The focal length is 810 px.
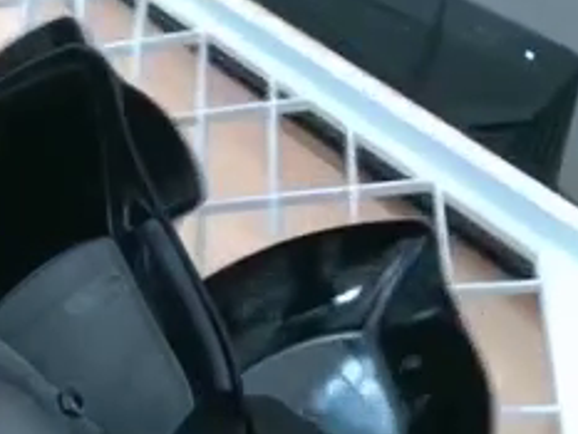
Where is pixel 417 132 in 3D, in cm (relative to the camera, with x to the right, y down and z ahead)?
(3.8, -2.5, 25.7)

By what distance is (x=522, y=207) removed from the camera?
9.58 inches

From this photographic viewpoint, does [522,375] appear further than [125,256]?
Yes

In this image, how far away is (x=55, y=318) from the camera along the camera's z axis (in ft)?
0.425

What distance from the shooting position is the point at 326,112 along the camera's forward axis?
27.2 cm

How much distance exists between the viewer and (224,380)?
11.7cm

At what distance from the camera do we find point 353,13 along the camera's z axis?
35.44 inches

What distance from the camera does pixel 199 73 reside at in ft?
0.948

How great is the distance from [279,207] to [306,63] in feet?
0.158

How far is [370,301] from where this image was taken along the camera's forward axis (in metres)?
0.207

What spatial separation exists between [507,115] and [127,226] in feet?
2.386

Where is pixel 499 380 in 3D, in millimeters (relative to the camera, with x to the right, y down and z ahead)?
(57, 46, 230)

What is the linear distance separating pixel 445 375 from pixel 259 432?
11.9 centimetres

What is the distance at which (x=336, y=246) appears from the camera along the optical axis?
8.48 inches

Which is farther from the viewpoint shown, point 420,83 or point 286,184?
point 420,83

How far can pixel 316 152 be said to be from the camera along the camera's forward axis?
279 mm

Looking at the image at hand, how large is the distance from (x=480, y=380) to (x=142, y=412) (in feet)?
0.351

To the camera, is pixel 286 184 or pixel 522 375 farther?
pixel 286 184

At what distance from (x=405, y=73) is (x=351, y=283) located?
66.7 cm

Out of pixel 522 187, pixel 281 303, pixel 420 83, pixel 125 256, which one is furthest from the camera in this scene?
pixel 420 83

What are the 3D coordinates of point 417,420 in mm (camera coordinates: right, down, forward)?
(30, 49, 196)

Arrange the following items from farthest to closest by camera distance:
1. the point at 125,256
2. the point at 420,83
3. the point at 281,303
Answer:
the point at 420,83, the point at 281,303, the point at 125,256

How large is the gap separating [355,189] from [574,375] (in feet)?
0.280
